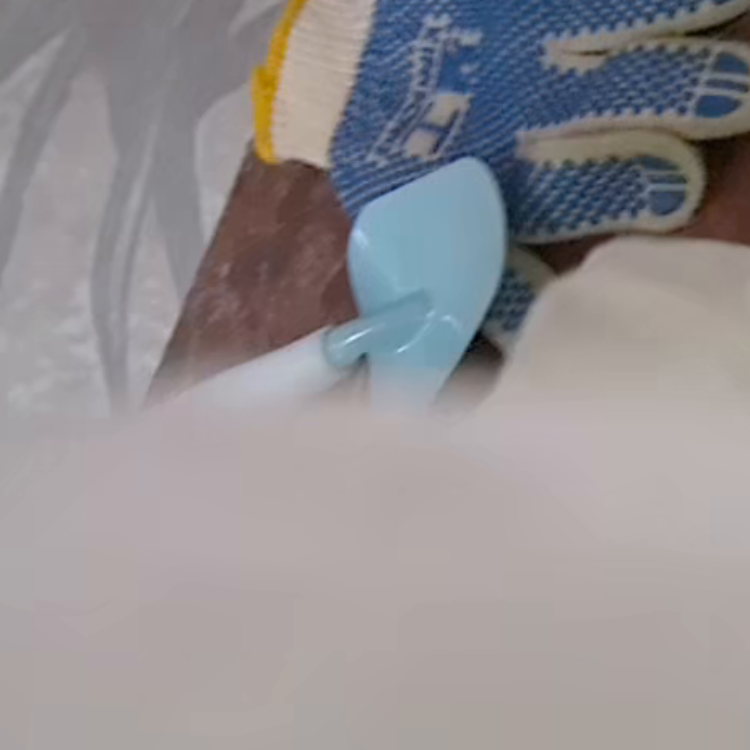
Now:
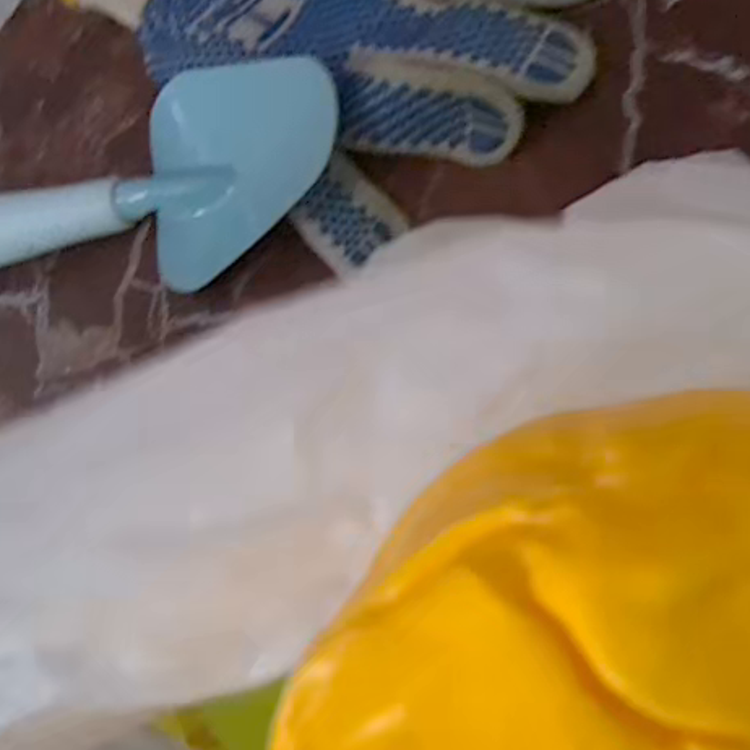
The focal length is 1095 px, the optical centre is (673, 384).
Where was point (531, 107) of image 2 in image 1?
[709, 149]
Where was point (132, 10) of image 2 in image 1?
[321, 152]
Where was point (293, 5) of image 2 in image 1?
[460, 104]
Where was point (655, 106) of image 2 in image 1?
out of view
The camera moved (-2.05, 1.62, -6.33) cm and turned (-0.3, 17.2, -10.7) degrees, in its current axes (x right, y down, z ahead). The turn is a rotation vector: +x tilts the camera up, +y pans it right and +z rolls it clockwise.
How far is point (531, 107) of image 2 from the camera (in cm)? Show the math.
In image 1: (709, 149)
Lens distortion: small, but non-square pixels can throw off triangulation
Depth by eye ~ 35.2 cm
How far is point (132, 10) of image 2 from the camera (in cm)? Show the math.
In image 1: (321, 152)
Lens distortion: small, but non-square pixels can throw off triangulation
Depth by eye ~ 40.8 cm
